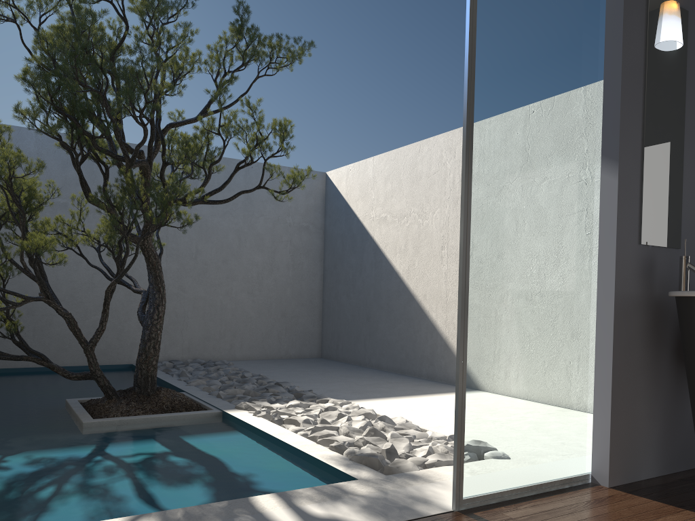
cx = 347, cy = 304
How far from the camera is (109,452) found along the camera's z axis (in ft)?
11.6

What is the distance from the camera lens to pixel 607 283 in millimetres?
2977

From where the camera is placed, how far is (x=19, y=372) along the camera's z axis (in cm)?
683

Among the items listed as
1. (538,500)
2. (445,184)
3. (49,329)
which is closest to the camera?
(538,500)

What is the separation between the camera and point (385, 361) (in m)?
7.52

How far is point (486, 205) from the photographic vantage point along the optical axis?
2647 mm

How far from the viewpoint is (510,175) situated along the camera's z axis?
2717mm

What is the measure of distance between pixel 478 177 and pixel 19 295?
9.88 ft

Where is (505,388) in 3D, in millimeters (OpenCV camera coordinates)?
(722, 384, 2734)

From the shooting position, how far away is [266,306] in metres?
8.45

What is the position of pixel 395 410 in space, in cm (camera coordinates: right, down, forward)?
(39, 86, 486)

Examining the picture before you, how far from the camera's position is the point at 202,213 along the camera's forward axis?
7.95 metres

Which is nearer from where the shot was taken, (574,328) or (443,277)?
(574,328)

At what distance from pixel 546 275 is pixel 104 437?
2.93 m

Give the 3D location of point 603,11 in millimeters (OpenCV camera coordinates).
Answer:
(1294, -1476, 3031)

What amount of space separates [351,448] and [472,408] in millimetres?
1179

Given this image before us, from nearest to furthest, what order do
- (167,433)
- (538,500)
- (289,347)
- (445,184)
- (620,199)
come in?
(538,500)
(620,199)
(167,433)
(445,184)
(289,347)

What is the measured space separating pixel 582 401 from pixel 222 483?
1.86 metres

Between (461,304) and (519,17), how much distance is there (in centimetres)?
134

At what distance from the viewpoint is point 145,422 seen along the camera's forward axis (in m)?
4.39

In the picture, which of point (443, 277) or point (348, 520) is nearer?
point (348, 520)

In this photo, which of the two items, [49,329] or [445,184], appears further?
[49,329]

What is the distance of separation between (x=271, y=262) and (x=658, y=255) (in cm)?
600
